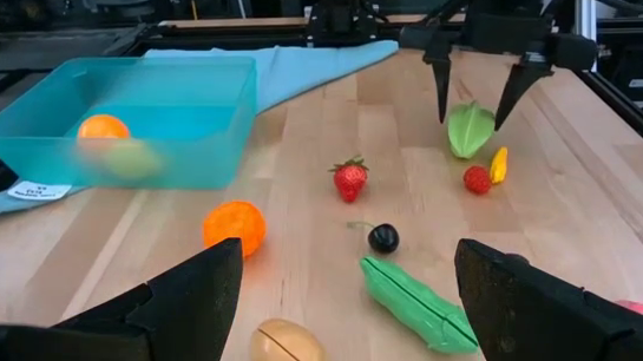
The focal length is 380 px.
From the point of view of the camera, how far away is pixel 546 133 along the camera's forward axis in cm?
45.5

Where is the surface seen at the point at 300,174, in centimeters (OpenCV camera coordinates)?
(-2.3, -0.7, 40.6)

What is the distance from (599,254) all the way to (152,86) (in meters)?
0.529

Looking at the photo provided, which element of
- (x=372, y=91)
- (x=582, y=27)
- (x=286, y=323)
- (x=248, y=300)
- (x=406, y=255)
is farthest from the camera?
(x=582, y=27)

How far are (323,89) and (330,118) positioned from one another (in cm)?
8.2

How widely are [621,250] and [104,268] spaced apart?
1.414 ft

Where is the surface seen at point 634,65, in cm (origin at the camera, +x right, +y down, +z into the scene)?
(52.5, -19.3, 65.6)

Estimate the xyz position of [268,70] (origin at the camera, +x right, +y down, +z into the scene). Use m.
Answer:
(-0.083, -0.171, 0.597)

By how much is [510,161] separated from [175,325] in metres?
0.418

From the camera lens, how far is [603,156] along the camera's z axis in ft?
1.373

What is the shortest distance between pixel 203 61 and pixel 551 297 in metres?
0.499

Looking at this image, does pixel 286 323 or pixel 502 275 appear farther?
pixel 286 323

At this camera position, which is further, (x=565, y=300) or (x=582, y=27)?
(x=582, y=27)

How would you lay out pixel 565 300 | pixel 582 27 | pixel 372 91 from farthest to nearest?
pixel 582 27
pixel 372 91
pixel 565 300

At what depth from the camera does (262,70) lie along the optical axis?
59.7cm

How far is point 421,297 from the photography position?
0.256 meters

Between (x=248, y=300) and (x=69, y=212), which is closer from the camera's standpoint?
(x=248, y=300)

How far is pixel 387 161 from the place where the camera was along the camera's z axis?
0.421 m

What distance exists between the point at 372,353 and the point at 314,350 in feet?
0.174

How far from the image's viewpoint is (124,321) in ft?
0.197

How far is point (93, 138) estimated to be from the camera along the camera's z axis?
349 mm

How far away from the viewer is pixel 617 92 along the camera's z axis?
0.521 metres

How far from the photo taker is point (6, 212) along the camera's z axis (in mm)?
367
